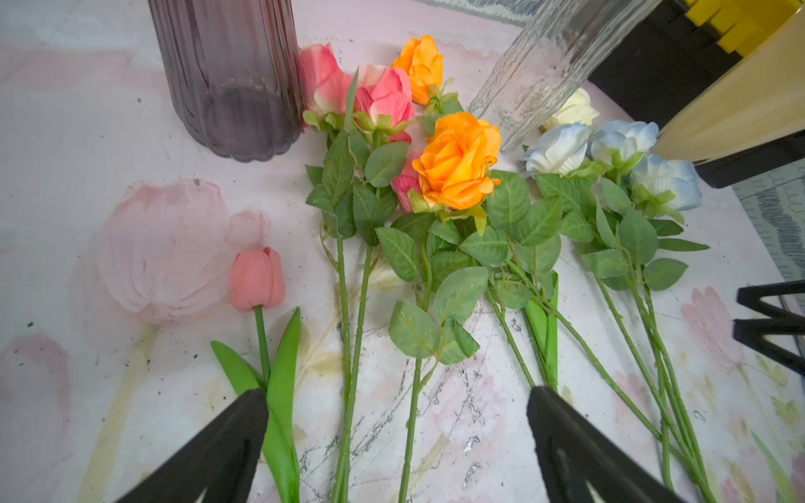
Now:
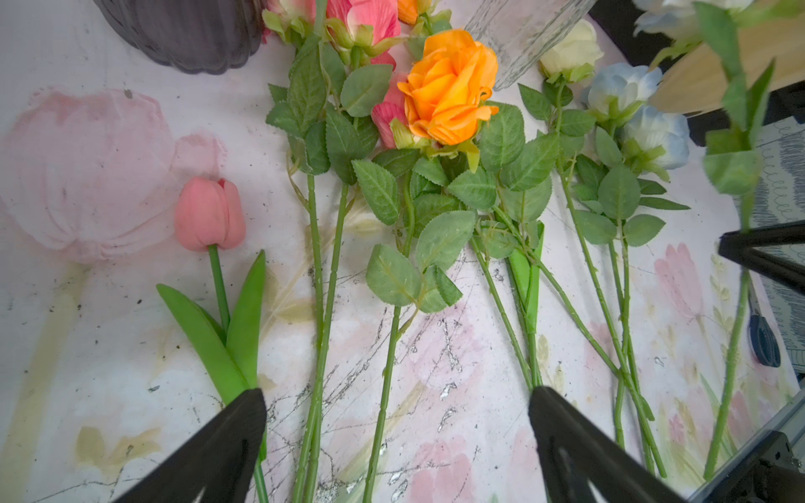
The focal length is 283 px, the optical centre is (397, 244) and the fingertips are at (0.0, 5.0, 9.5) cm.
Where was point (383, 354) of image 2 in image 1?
[406, 406]
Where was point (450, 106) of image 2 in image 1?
[456, 182]
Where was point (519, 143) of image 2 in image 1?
[525, 205]
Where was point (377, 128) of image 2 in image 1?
[396, 195]
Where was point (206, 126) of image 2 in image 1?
[255, 203]
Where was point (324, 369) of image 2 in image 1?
[351, 420]
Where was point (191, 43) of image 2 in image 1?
[247, 139]
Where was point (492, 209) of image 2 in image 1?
[505, 263]
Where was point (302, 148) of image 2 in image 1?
[333, 220]
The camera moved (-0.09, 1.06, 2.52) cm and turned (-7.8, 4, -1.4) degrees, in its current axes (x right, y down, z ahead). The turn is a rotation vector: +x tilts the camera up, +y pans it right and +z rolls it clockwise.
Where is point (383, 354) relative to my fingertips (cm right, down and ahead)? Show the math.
Match in image 1: (406, 406)
Lens distortion: small
Without the rotation = (406, 406) rotated by (7.8, -4, 1.4) degrees = (383, 358)
Disparity in y = 358 - 354 = 4 px, too small to triangulate
Estimated depth: about 22.0 cm
Right of the camera: about -1.1 cm
Down from the camera: about 8.0 cm
Offset = (right, down, depth) - fingertips = (-1.1, 8.0, 22.0) - (0.0, 5.0, 9.5) = (-1.1, 3.0, 12.5) cm
Between the fingers? no
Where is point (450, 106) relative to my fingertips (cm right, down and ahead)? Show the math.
Match in image 1: (456, 182)
Lens distortion: small, but non-square pixels can throw off triangulation
Estimated depth: about 18.5 cm
Right of the camera: about 3.5 cm
Down from the camera: about -8.5 cm
Offset = (right, down, depth) - fingertips = (3.5, -8.5, 18.5) - (0.0, 5.0, 9.5) = (3.5, -13.5, 9.0) cm
Between the fingers? no
